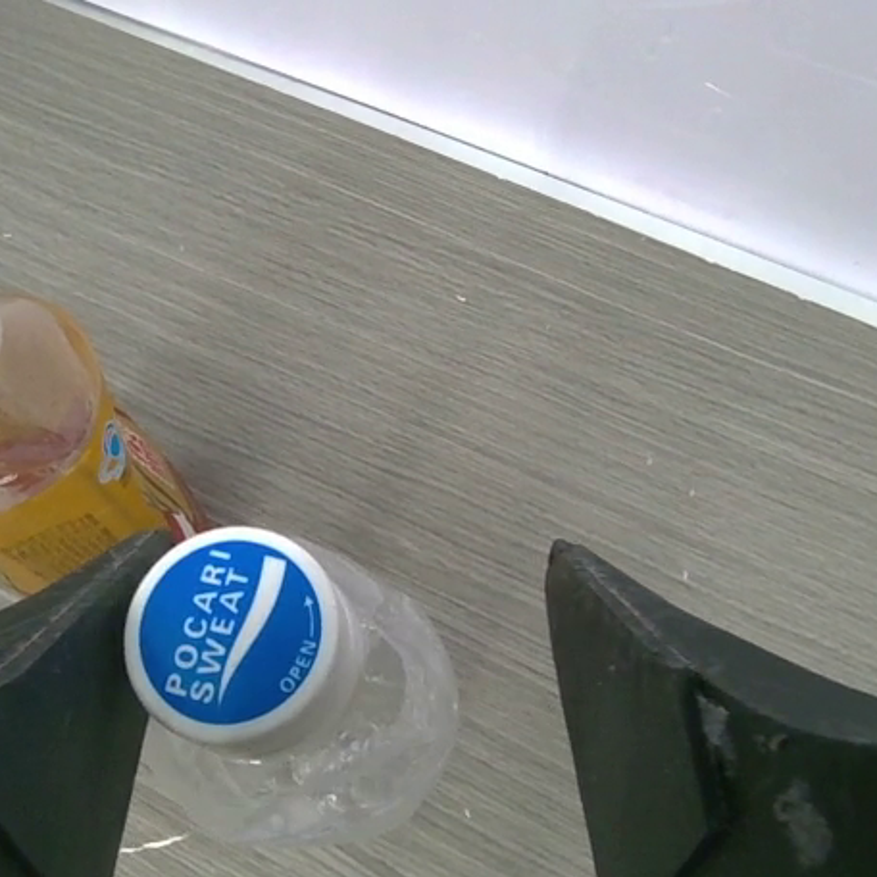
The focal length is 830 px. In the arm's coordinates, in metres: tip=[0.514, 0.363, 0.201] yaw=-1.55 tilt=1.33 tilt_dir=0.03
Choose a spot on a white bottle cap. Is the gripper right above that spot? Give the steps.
White bottle cap: pixel (243, 645)
Spot straight below the gripper: (377, 717)
Gap right in the image ≈ -0.012 m
Gap up in the image ≈ -0.023 m (measured in the arm's xy plane; from this camera angle, the point appears above the landing spot)
Image right, in the arm's axes = (cos(yaw), sin(yaw)) = (cos(-1.55), sin(-1.55)) = (0.021, -1.000)
Image up, in the arm's axes = (-sin(yaw), cos(yaw)) = (1.000, 0.021)
Move = gap right * image right + gap up * image up = -0.012 * (0.021, -1.000) + (-0.023) * (1.000, 0.021) = (-0.023, 0.012) m
Goal = tip + move = (0.514, 0.363) + (-0.023, 0.012) = (0.491, 0.375) m
Distance to move = sqrt((-0.023)^2 + 0.012^2) = 0.026 m
Lined up (within 0.02 m)? 0.026 >= 0.02, so no
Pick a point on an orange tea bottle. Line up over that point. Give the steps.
Orange tea bottle: pixel (6, 456)
Spot straight below the gripper: (377, 717)
Gap right in the image ≈ -0.082 m
Gap up in the image ≈ 0.035 m
Image right, in the arm's axes = (cos(yaw), sin(yaw)) = (cos(-1.55), sin(-1.55)) = (0.021, -1.000)
Image up, in the arm's axes = (-sin(yaw), cos(yaw)) = (1.000, 0.021)
Move = gap right * image right + gap up * image up = -0.082 * (0.021, -1.000) + 0.035 * (1.000, 0.021) = (0.033, 0.083) m
Goal = tip + move = (0.514, 0.363) + (0.033, 0.083) = (0.547, 0.446) m
Distance to move = sqrt(0.033^2 + 0.083^2) = 0.089 m
Already lined up (within 0.02 m)? 0.089 >= 0.02, so no
